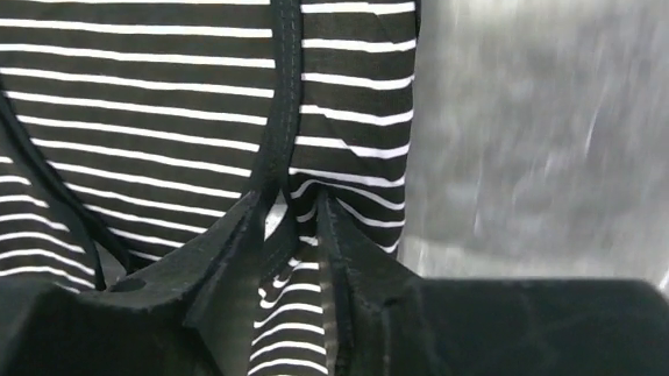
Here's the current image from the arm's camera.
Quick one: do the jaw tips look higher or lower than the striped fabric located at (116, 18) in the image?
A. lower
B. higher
A.
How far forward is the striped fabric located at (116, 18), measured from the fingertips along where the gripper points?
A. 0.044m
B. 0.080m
A.
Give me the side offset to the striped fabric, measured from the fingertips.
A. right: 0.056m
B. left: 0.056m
B.
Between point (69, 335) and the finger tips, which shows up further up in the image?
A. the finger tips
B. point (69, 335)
A.
